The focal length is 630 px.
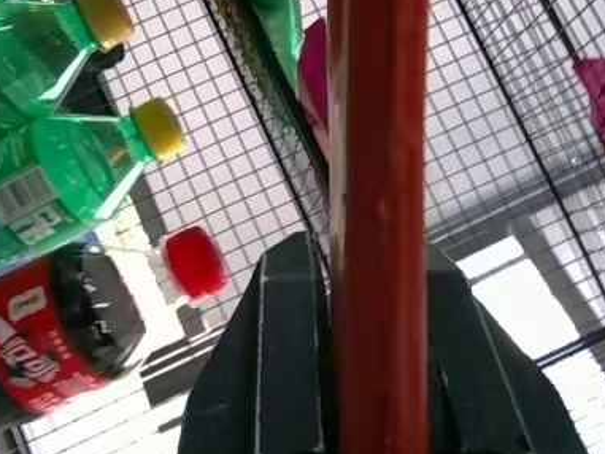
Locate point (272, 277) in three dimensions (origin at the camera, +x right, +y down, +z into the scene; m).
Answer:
(-0.004, 0.006, 0.079)

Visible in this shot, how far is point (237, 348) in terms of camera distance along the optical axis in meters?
0.07

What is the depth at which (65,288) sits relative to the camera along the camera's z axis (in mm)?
234

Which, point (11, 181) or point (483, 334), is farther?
point (11, 181)

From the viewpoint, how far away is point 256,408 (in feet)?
0.21

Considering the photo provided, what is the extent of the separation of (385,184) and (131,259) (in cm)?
21.8

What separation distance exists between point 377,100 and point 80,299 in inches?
8.13

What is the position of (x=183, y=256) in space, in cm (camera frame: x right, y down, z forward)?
(-4.8, 1.1, 25.0)

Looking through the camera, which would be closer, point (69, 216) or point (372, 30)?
point (372, 30)

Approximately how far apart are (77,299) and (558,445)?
20.2 centimetres

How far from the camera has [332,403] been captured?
0.07 m

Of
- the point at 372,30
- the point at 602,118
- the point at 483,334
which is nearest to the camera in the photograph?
the point at 372,30

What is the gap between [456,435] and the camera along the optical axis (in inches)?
2.50

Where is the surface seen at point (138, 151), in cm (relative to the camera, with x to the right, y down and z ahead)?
(-8.0, -3.8, 30.2)

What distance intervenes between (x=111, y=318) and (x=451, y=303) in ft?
0.63

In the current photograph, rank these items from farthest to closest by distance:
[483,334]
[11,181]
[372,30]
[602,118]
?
1. [602,118]
2. [11,181]
3. [483,334]
4. [372,30]

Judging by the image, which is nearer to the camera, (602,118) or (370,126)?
(370,126)

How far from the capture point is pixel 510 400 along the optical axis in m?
0.07

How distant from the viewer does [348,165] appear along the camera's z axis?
55 millimetres

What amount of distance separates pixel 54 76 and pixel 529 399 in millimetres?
282

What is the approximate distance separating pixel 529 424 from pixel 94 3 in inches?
11.35

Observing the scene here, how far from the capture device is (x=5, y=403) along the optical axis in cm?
23.2

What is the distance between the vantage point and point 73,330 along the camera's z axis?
22.9 centimetres
